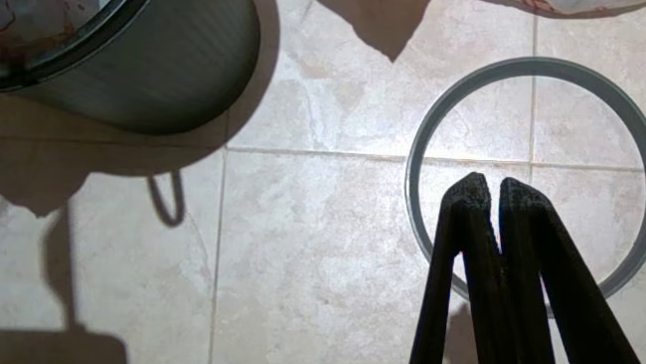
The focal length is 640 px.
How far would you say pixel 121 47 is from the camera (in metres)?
0.447

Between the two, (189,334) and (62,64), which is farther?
(189,334)

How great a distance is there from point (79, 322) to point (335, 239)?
262 millimetres

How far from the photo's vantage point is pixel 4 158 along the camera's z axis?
702mm

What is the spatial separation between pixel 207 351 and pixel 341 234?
17.2 cm

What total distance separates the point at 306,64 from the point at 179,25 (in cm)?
19.1

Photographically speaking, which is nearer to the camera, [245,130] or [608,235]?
[608,235]

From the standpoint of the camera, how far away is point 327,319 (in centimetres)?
62.4

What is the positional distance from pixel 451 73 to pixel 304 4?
16.3cm

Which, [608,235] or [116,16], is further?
[608,235]

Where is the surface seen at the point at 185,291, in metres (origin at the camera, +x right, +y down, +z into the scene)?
(-0.132, 0.108, 0.652)

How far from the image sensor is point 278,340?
2.065 feet

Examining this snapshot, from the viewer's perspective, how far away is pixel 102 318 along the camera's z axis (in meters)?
0.663

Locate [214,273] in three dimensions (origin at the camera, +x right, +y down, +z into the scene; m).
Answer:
(-0.104, 0.090, 0.650)

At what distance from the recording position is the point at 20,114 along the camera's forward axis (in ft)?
2.312

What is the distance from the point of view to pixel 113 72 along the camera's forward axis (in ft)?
1.550

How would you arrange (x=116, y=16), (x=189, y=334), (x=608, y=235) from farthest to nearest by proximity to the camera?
1. (x=189, y=334)
2. (x=608, y=235)
3. (x=116, y=16)

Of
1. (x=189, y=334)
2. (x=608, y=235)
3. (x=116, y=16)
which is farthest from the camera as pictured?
(x=189, y=334)

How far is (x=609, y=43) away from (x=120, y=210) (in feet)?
1.686

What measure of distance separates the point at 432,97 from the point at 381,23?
92mm

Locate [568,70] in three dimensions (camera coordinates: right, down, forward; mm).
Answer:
(243, -113, 608)

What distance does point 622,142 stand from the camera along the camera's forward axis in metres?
0.591

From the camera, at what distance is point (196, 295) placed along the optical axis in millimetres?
650
